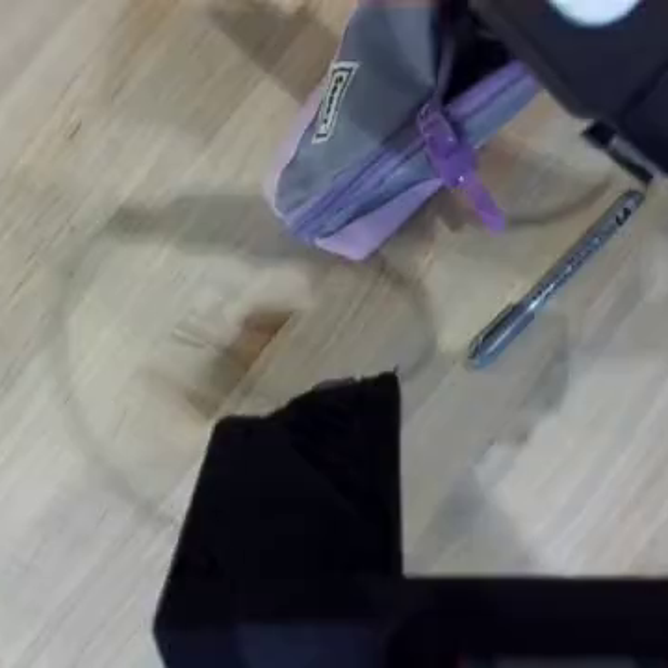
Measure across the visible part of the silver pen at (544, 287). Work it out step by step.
Actual size ≈ 14.6 cm
Edges: (470, 362), (643, 189)
Apparent size = √((643 − 470)² + (362 − 189)²) = 245 px
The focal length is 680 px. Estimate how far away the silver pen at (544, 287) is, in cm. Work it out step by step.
Distance = focal length × actual size / apparent size = 680 × 14.6 / 245 = 40.5 cm
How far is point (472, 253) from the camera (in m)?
0.393
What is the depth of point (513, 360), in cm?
40.2
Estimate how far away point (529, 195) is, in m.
0.397
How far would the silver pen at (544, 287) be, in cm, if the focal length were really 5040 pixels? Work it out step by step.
Distance = focal length × actual size / apparent size = 5040 × 14.6 / 245 = 300.3 cm
